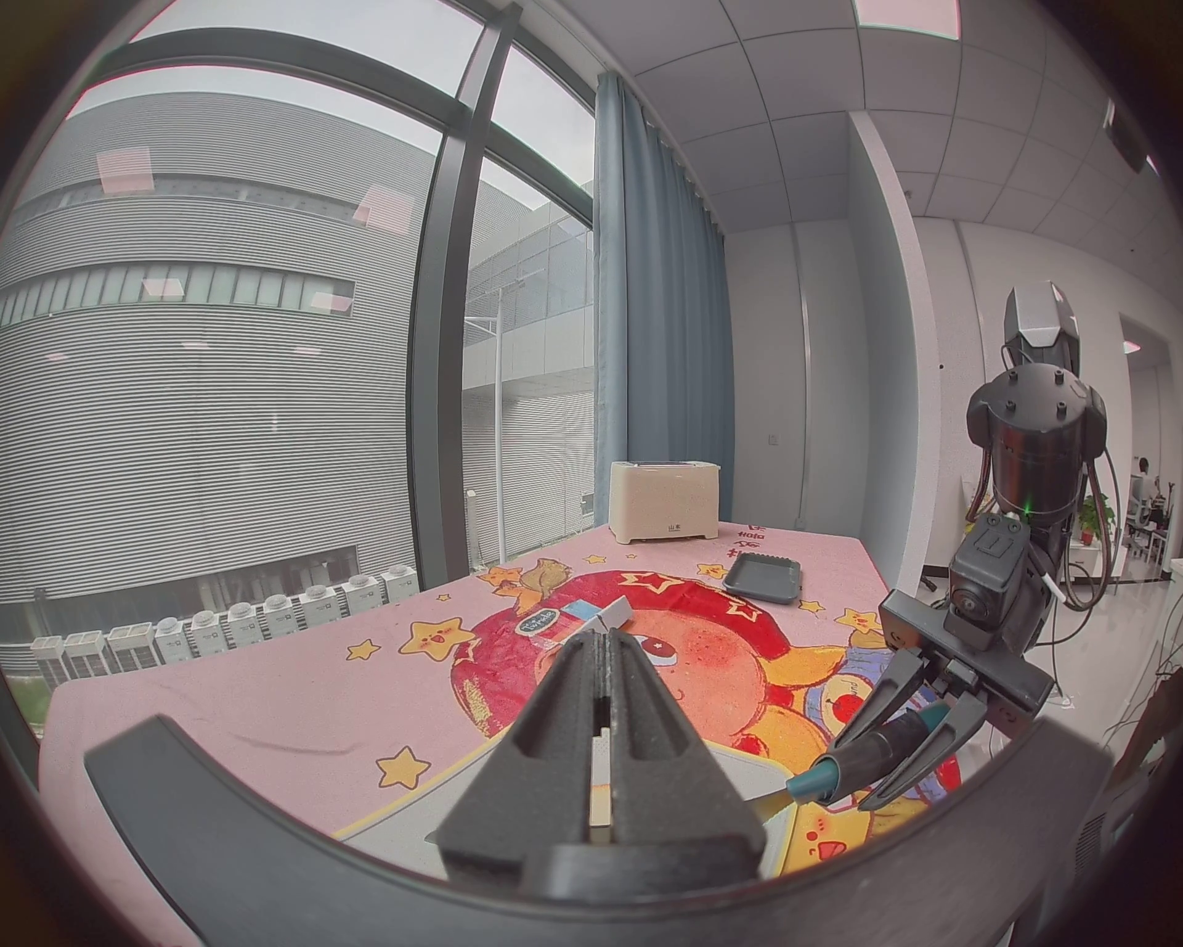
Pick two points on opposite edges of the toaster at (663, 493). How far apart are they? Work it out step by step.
Actual size: about 15.5 cm
Edges: (663, 463), (664, 538)
Apparent size = sqrt((664 - 663)^2 + (538 - 463)^2) = 75 px
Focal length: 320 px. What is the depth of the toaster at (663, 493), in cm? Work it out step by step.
Depth = focal length * actual size / apparent size = 320 * 15.5 / 75 = 66.1 cm
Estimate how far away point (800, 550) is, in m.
0.579
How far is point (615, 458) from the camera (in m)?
1.110
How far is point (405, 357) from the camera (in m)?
0.744
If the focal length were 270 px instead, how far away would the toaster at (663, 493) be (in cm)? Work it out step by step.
Depth = focal length * actual size / apparent size = 270 * 15.5 / 75 = 55.8 cm
